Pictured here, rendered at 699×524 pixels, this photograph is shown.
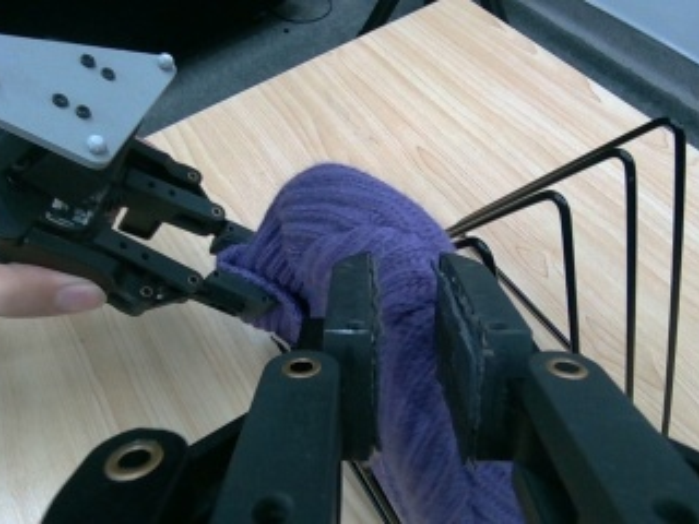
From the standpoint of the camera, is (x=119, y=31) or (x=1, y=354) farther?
(x=119, y=31)

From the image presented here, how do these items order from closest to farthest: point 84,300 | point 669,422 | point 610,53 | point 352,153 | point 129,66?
point 129,66 < point 84,300 < point 669,422 < point 352,153 < point 610,53

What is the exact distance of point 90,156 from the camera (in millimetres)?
148

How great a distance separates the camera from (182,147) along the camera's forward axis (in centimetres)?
43.0

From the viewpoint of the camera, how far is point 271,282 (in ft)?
0.810

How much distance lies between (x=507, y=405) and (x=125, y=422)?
0.299 meters

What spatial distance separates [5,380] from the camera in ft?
1.060

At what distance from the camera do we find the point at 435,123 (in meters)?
0.419

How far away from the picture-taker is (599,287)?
32.4cm

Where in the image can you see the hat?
[339,219]

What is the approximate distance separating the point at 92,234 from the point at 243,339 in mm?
150

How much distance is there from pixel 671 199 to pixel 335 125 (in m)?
0.283

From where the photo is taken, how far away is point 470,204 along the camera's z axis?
1.214ft

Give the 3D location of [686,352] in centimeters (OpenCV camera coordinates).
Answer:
(21.6, 5.8, 29.5)

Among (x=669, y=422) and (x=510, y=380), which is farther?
(x=669, y=422)

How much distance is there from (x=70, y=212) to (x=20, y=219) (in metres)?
0.017

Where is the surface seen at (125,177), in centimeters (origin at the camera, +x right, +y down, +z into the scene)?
(-10.2, -3.8, 21.9)

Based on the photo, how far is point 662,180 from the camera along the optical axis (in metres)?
0.367
